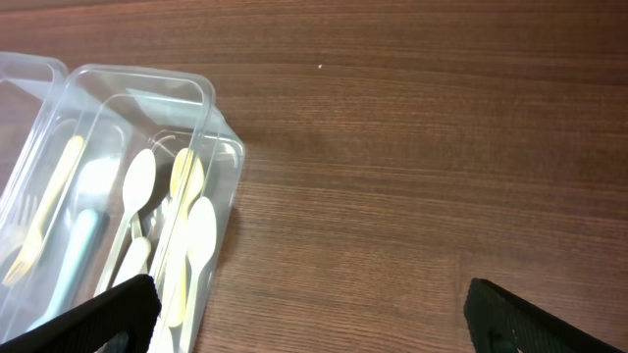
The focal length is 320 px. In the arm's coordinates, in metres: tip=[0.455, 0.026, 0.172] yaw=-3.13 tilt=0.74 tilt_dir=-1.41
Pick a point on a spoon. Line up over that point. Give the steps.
Spoon: pixel (138, 185)
Going straight down, the gripper lands at: (340, 279)
Offset right in the image ≈ -0.190 m
Offset up in the image ≈ 0.083 m
Image right, in the arm's axes = (cos(yaw), sin(yaw)) = (cos(-3.13), sin(-3.13)) = (-1.000, -0.012)
Image up, in the arm's axes = (-sin(yaw), cos(yaw)) = (0.012, -1.000)
Move = offset right · image right + offset up · image up = -0.190 · (-1.000, -0.012) + 0.083 · (0.012, -1.000) = (0.191, -0.081) m
Goal = tip + move = (0.455, 0.026) + (0.191, -0.081) = (0.646, -0.055) m
Length of the move = √(0.191² + (-0.081)²) = 0.207 m
Lined up already (within 0.02 m)? 0.207 ≥ 0.02, so no
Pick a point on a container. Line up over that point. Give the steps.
Container: pixel (133, 109)
Going straight down, the gripper lands at: (340, 279)
Offset right in the image ≈ -0.188 m
Offset up in the image ≈ 0.150 m
Image right, in the arm's axes = (cos(yaw), sin(yaw)) = (cos(-3.13), sin(-3.13)) = (-1.000, -0.012)
Image up, in the arm's axes = (-sin(yaw), cos(yaw)) = (0.012, -1.000)
Move = offset right · image right + offset up · image up = -0.188 · (-1.000, -0.012) + 0.150 · (0.012, -1.000) = (0.190, -0.148) m
Goal = tip + move = (0.455, 0.026) + (0.190, -0.148) = (0.645, -0.122) m
Length of the move = √(0.190² + (-0.148)²) = 0.241 m
Lined up already (within 0.02 m)? 0.241 ≥ 0.02, so no
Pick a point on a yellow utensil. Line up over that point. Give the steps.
Yellow utensil: pixel (33, 241)
Going straight down, the gripper lands at: (340, 279)
Offset right in the image ≈ -0.286 m
Offset up in the image ≈ 0.030 m
Image right, in the arm's axes = (cos(yaw), sin(yaw)) = (cos(-3.13), sin(-3.13)) = (-1.000, -0.012)
Image up, in the arm's axes = (-sin(yaw), cos(yaw)) = (0.012, -1.000)
Move = offset right · image right + offset up · image up = -0.286 · (-1.000, -0.012) + 0.030 · (0.012, -1.000) = (0.286, -0.027) m
Goal = tip + move = (0.455, 0.026) + (0.286, -0.027) = (0.741, -0.001) m
Length of the move = √(0.286² + (-0.027)²) = 0.287 m
Lined up already (within 0.02 m)? 0.287 ≥ 0.02, so no
